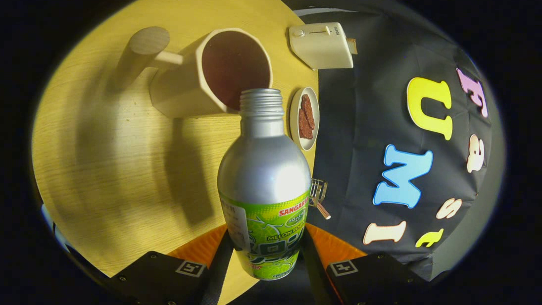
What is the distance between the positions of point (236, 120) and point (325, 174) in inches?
23.59

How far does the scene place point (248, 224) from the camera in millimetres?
88

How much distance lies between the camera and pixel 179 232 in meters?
0.202

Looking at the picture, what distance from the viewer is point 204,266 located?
6.4 centimetres

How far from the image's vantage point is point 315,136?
1.837 ft

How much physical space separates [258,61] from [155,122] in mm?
151

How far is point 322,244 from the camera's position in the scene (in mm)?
97

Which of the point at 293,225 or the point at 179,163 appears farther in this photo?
the point at 179,163

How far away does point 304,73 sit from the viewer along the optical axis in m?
0.481

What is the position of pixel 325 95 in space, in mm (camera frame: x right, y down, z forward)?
(255, -312, 692)

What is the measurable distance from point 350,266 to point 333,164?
2.326ft

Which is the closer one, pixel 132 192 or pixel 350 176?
pixel 132 192

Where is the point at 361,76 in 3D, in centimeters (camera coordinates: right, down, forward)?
(41.8, -41.5, 58.7)

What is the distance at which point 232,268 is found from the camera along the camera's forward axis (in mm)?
304

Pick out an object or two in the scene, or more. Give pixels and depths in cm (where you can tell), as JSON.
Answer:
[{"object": "orange mat", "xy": [201, 247], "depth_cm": 9.1}, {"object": "fork", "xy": [319, 197]}, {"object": "cream cup", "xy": [211, 74]}, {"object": "wooden bench", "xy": [112, 165]}, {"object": "white toaster", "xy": [322, 44]}, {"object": "silver bottle", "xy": [264, 175], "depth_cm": 8.2}]

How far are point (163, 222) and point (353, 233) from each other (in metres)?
0.897

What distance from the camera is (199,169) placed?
232 millimetres

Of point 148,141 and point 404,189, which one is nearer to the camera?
point 148,141
